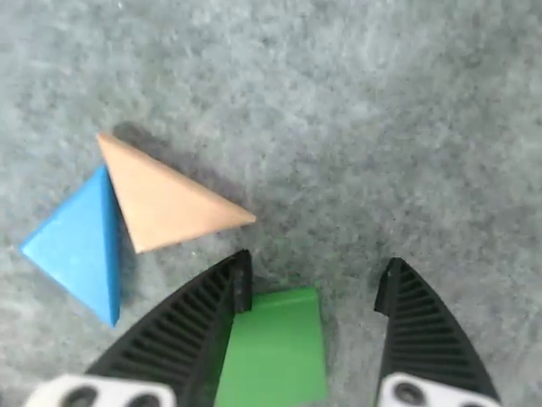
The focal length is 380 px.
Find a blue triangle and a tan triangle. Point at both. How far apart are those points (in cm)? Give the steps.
Blue triangle: pixel (76, 247), depth ≈ 10.7 cm
Tan triangle: pixel (165, 201), depth ≈ 10.5 cm
Offset across the image ≈ 2.8 cm
Depth offset = 10.7 - 10.5 = 0.2 cm
Total distance = √(offset across the image² + depth offset²) = √(2.8² + 0.2²) = 2.8 cm
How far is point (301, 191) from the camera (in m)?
0.12
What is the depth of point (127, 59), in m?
0.10
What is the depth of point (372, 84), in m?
0.11
